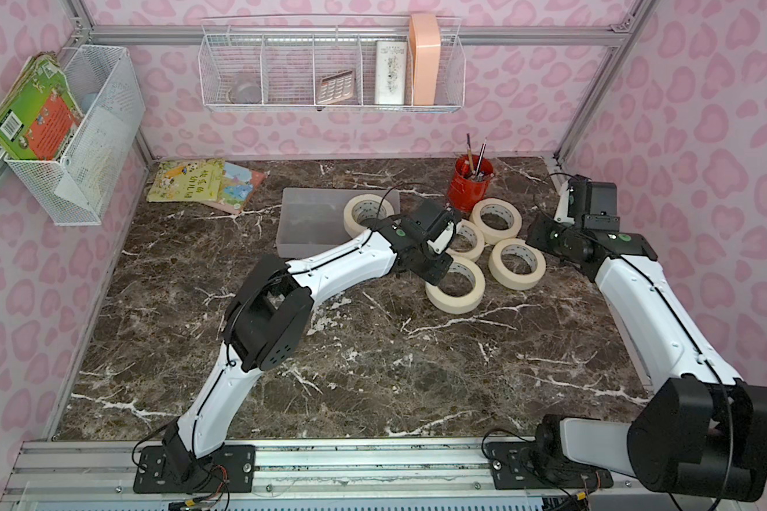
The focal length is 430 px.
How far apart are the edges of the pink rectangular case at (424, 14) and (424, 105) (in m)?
0.18
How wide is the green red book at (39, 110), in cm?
14.0
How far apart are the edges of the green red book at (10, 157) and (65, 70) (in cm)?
18.7
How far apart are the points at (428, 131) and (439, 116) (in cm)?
5.4
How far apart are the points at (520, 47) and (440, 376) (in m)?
0.76
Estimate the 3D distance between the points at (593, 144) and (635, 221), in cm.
24.6
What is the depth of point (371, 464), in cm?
76.8
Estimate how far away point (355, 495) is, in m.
0.73
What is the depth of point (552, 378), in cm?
85.0
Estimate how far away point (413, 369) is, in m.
0.86
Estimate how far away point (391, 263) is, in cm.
66.8
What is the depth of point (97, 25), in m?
0.96
